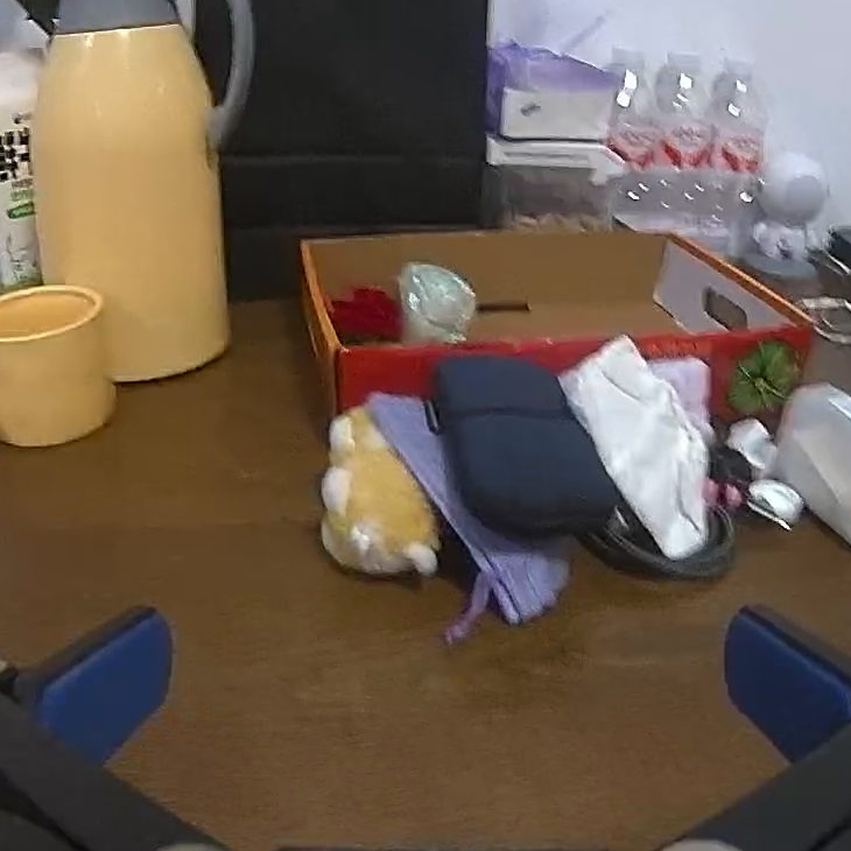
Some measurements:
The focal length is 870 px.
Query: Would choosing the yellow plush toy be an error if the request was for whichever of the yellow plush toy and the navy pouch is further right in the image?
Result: yes
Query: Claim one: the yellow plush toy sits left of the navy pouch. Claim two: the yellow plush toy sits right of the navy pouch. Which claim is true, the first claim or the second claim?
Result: the first claim
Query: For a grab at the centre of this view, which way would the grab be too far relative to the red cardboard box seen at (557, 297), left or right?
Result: left
